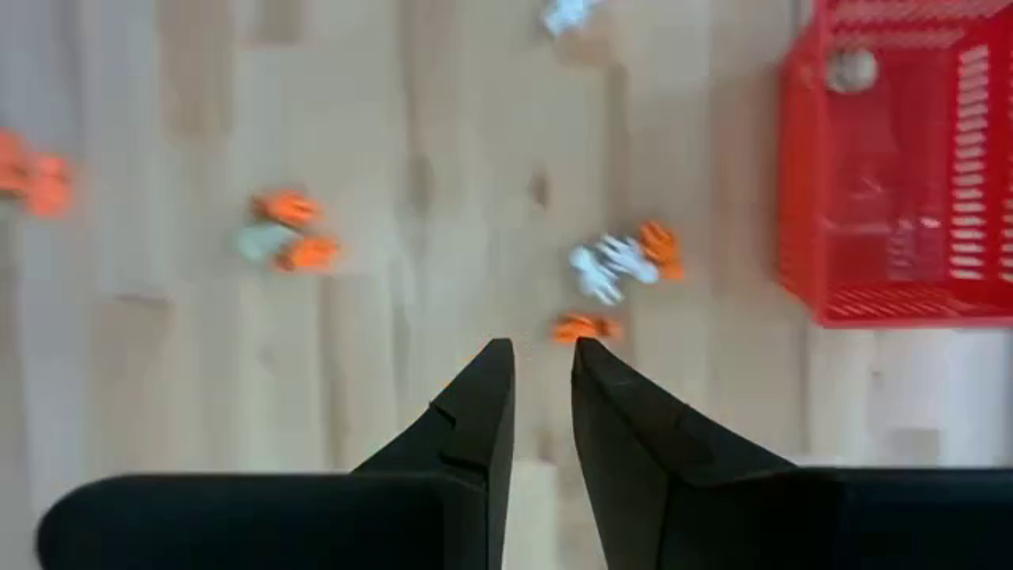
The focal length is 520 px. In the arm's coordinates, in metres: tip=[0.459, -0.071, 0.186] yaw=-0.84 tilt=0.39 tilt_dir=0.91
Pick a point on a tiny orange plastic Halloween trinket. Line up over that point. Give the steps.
Tiny orange plastic Halloween trinket: at (572, 323)
Going straight down, the gripper lands at: (545, 324)
Offset right in the picture: about 0.014 m
Offset up in the picture: about 0.001 m
Picture right, in the arm's axes = (cos(yaw), sin(yaw)) = (cos(-0.84), sin(-0.84)) = (0.667, -0.745)
Picture up, in the arm's axes = (-sin(yaw), cos(yaw)) = (0.745, 0.667)
Move = offset right * picture right + offset up * picture up = 0.014 * (0.667, -0.745) + 0.001 * (0.745, 0.667) = (0.010, -0.010) m
New position = tip + move = (0.459, -0.071) + (0.010, -0.010) = (0.469, -0.081) m
Length of the move = sqrt(0.010^2 + (-0.010)^2) = 0.014 m
Lined up already (within 0.02 m)? 0.014 < 0.02, so yes
